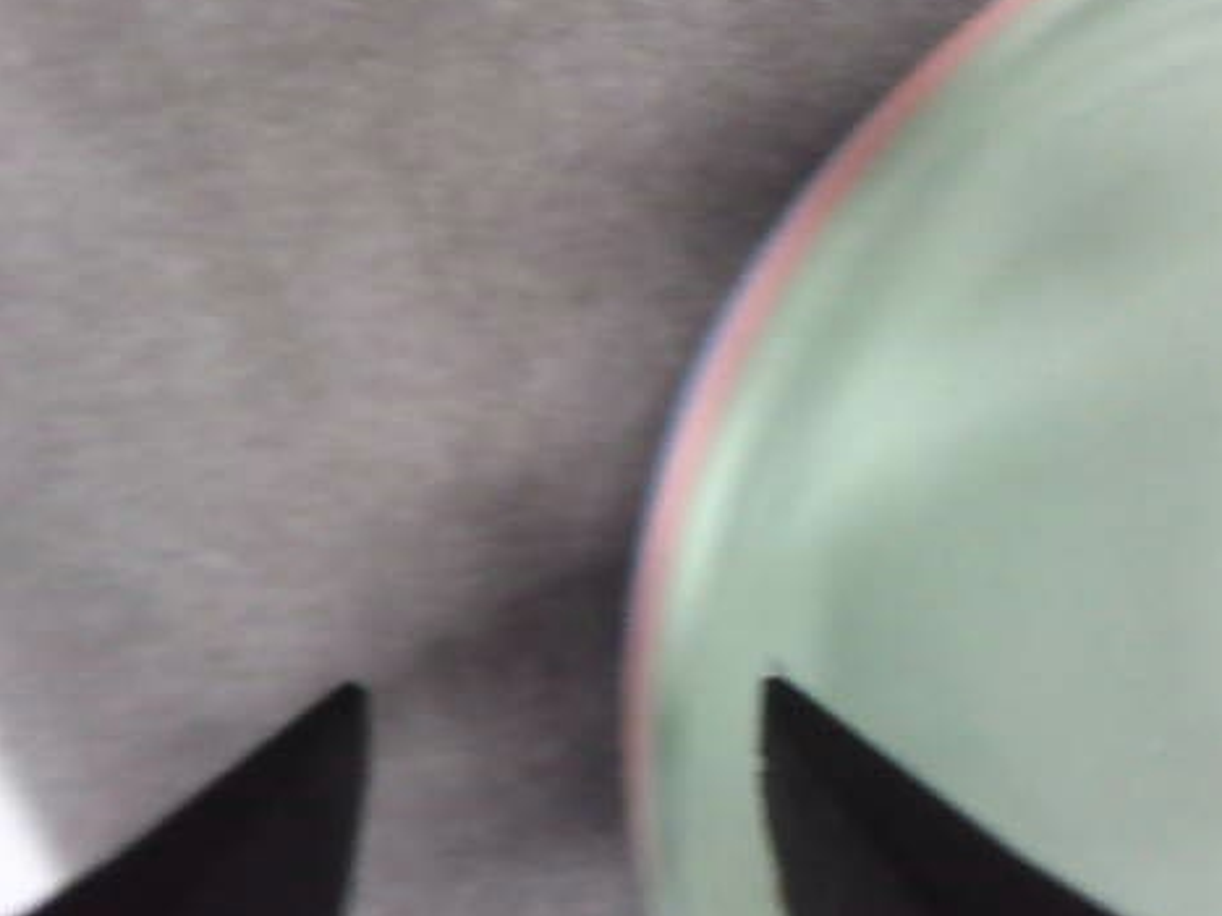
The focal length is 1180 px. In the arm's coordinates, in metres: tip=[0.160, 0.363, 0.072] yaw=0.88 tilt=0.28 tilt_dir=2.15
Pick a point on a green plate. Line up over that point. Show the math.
Green plate: at (1019, 469)
Spot straight below the gripper: (536, 609)
Offset right in the image ≈ 0.067 m
Offset up in the image ≈ 0.023 m
Image right, in the arm's axes = (cos(yaw), sin(yaw)) = (cos(0.88), sin(0.88)) = (0.637, 0.771)
Image up, in the arm's axes = (-sin(yaw), cos(yaw)) = (-0.771, 0.637)
Move = offset right × image right + offset up × image up = 0.067 × (0.637, 0.771) + 0.023 × (-0.771, 0.637) = (0.025, 0.066) m
Target = tip + move = (0.160, 0.363) + (0.025, 0.066) = (0.185, 0.429) m
Length of the move = √(0.025² + 0.066²) = 0.071 m
Lined up already (within 0.02 m)? 0.071 ≥ 0.02, so no
